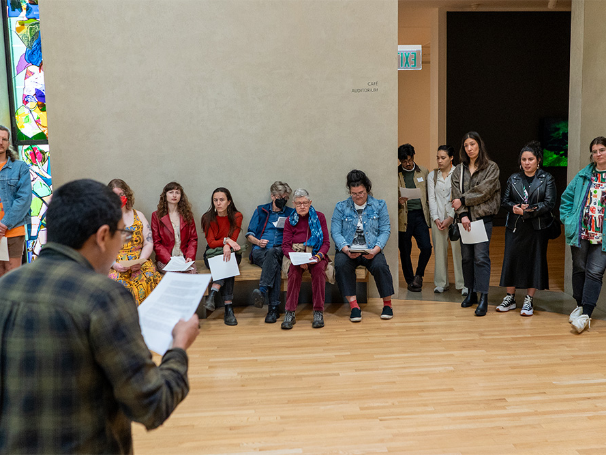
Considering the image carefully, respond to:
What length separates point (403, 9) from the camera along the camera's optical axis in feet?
31.3

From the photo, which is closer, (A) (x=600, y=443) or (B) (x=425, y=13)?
(A) (x=600, y=443)

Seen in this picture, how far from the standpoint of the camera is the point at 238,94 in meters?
5.43

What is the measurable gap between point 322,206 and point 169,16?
2.42 meters

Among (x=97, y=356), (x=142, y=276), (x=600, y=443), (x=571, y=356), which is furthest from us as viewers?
(x=142, y=276)

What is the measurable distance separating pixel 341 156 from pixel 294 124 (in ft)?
1.88

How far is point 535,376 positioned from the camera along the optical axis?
11.7 feet

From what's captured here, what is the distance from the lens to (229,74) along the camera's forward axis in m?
5.40

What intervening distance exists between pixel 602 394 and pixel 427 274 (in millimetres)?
3566

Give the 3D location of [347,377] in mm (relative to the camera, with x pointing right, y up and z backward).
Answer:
(294, -996, -3600)

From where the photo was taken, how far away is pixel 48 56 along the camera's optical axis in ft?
17.2

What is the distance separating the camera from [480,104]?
999 cm

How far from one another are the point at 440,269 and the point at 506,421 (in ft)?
9.71

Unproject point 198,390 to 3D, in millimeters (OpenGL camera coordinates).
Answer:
(-672, -1042, -3449)

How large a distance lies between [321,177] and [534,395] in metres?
2.99

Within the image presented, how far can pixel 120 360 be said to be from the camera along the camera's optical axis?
3.83 ft

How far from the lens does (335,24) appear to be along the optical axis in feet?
17.7

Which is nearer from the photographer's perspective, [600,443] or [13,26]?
[600,443]

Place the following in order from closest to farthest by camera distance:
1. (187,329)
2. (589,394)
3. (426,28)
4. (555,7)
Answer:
(187,329) → (589,394) → (555,7) → (426,28)

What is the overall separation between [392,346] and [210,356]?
1.40 meters

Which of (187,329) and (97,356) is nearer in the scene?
(97,356)

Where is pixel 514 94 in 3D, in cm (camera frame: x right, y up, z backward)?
(387, 244, -1000)

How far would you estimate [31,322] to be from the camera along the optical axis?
3.78 ft
